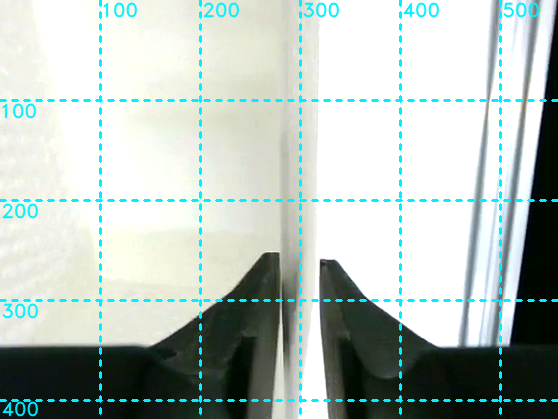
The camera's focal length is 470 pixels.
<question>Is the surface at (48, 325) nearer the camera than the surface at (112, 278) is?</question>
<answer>yes</answer>
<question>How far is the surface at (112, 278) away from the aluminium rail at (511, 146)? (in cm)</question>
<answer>23.8</answer>
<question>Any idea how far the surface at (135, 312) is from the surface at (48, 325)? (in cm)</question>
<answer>4.3</answer>
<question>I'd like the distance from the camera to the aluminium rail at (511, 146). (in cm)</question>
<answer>25.9</answer>
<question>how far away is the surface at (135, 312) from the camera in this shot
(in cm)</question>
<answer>25.7</answer>
